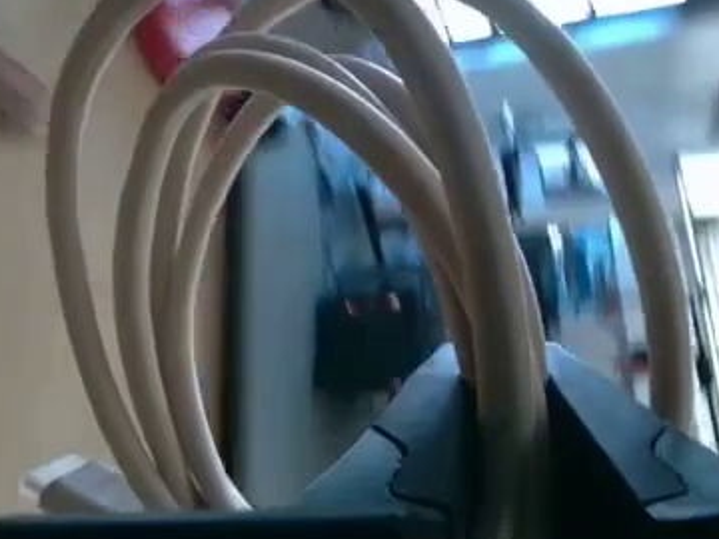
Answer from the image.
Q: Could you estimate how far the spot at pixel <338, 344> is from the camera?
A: Maybe 116.7 in.
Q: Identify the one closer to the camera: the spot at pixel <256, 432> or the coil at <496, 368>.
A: The coil at <496, 368>, I think.
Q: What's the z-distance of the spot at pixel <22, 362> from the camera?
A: Looks like 15.0 in.
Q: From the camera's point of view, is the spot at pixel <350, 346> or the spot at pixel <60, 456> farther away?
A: The spot at pixel <350, 346>, I'd say.
